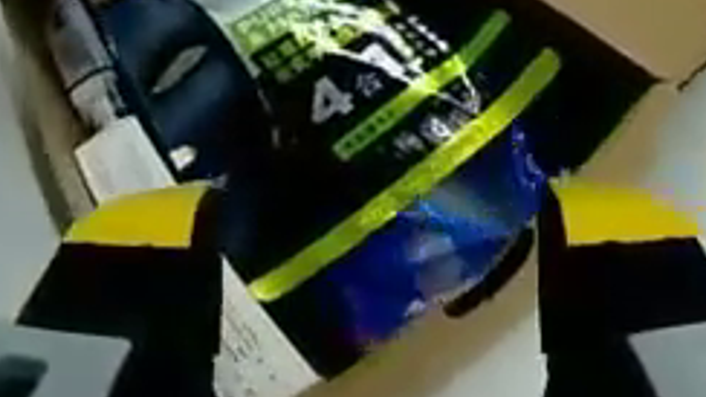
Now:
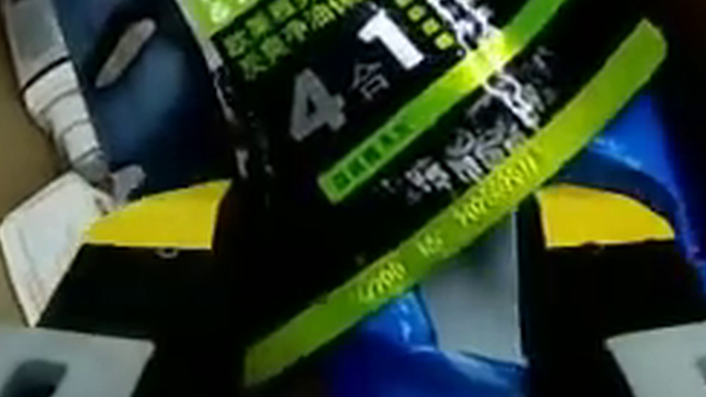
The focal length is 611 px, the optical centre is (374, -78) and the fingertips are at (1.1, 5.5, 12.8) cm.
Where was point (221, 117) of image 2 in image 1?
[260, 108]
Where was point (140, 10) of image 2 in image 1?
[192, 38]
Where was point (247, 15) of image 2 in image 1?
[278, 42]
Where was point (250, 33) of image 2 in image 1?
[281, 53]
